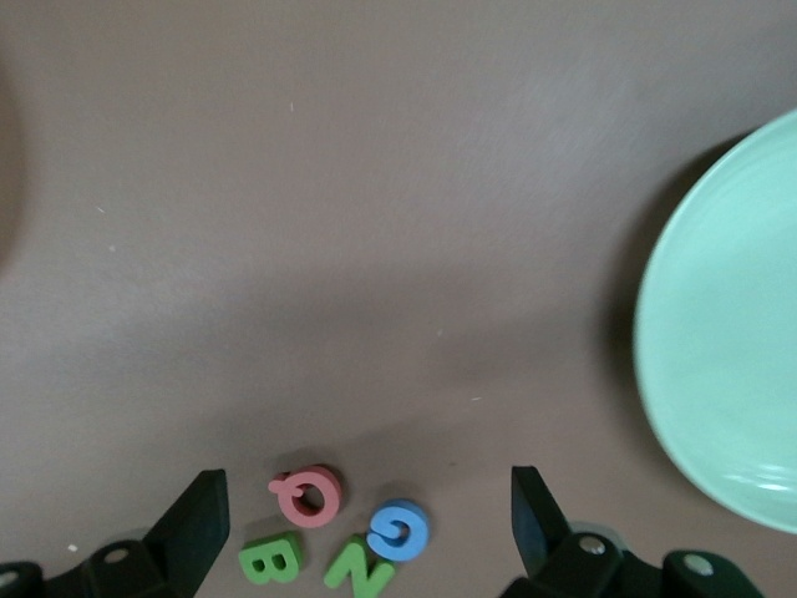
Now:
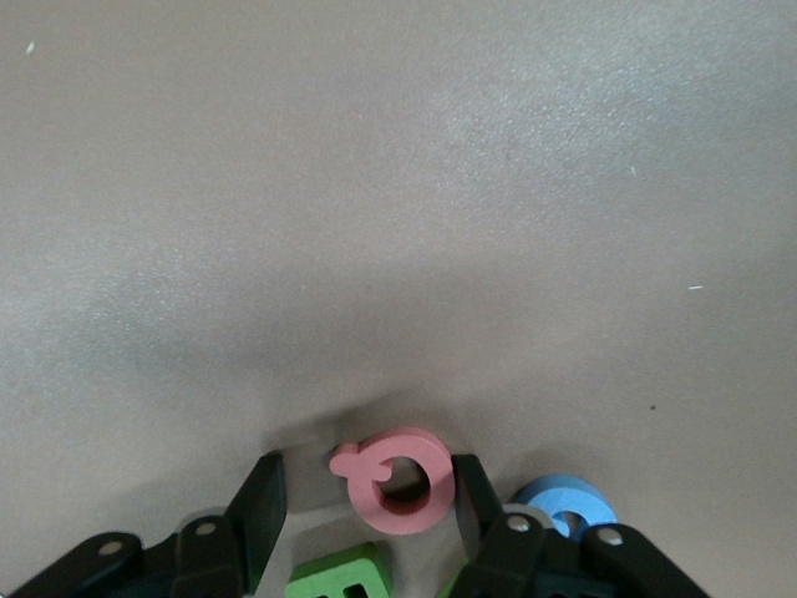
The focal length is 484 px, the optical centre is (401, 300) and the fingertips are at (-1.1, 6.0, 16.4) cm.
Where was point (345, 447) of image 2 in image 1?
[277, 476]
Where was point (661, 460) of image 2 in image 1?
[457, 497]
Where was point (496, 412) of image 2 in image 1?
[366, 455]
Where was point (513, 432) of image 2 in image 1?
[376, 469]
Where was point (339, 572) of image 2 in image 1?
[269, 546]
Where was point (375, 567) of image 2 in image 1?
[290, 545]
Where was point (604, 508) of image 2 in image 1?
[420, 522]
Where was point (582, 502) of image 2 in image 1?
[409, 518]
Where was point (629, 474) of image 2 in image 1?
[440, 503]
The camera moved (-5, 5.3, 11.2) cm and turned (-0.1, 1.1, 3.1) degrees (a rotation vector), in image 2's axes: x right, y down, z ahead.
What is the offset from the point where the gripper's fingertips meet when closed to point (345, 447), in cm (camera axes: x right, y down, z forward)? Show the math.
Same point in image 1: (277, 476)
Lens distortion: small
Without the rotation = (277, 476) rotated by (0.1, -1.1, -3.1) degrees = (277, 483)
Disparity in x = 277 - 345 = -68 px
Pixels from centre = 277 - 401 = -124 px
Depth = (focal length · move right - pixels from centre · move ahead) / disparity = (484 · (-5) - (-124) · 11.2) / (-68) = (-2420 - (-1388.8)) / (-68) = -1031.2 / (-68) = 15.2 cm
Right of the camera = (x - centre x) · depth / focal length = (345 - 401) · 15.2 / 484 = -1.8 cm
Down from the camera = (y - centre y) · depth / focal length = (447 - 300) · 15.2 / 484 = 4.6 cm
Offset = (right, down, depth) - fingertips = (-1.8, 4.6, 15.2) - (-1.1, 6.0, 16.4) = (-0.7, -1.4, -1.2) cm
Between the fingers? maybe
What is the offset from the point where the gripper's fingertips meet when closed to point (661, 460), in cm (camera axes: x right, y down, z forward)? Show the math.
Same point in image 1: (457, 497)
Lens distortion: small
Without the rotation = (457, 497) rotated by (0.1, -1.1, -3.1) degrees = (458, 493)
Disparity in x = 458 - 661 = -203 px
Pixels from centre = 458 - 401 = 57 px
Depth = (focal length · move right - pixels from centre · move ahead) / disparity = (484 · (-5) - 57 · 11.2) / (-203) = (-2420 - 638.4) / (-203) = -3058.4 / (-203) = 15.1 cm
Right of the camera = (x - centre x) · depth / focal length = (661 - 401) · 15.1 / 484 = 8.1 cm
Down from the camera = (y - centre y) · depth / focal length = (460 - 300) · 15.1 / 484 = 5.0 cm
Offset = (right, down, depth) - fingertips = (8.1, 5.0, 15.1) - (-1.1, 6.0, 16.4) = (9.2, -1.0, -1.3) cm
Between the fingers? no
